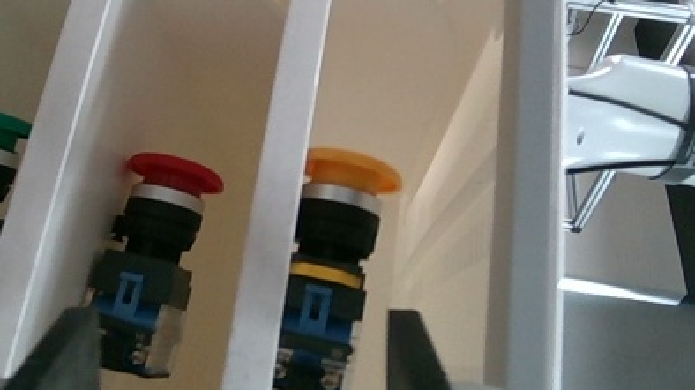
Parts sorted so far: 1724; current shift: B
find the forward offset of the red-capped push-button at pixel (x=159, y=265) from the fingertips along the gripper's axis
In cm, please. Answer in JSON. Answer: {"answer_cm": 8.2}
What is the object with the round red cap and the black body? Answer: It is a push-button switch.
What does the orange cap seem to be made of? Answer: Plastic
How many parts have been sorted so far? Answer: 1724 parts
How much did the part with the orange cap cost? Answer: The photo can't show its price, so I can't tell.
